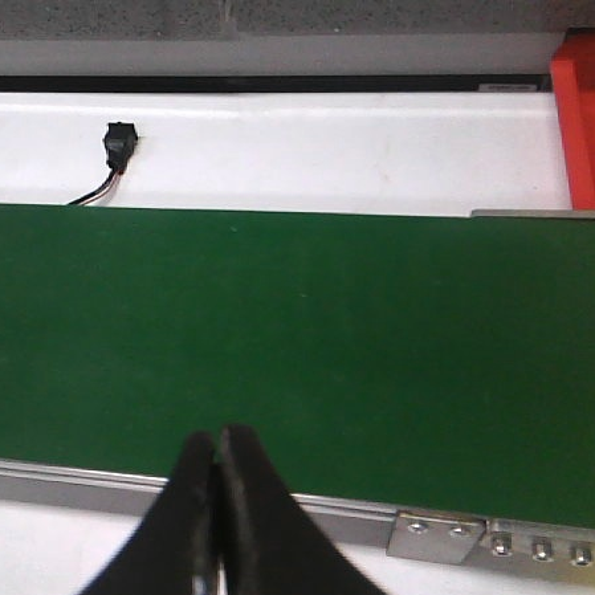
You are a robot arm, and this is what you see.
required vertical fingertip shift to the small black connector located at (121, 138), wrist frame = 16 mm up
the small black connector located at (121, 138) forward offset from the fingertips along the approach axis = 390 mm
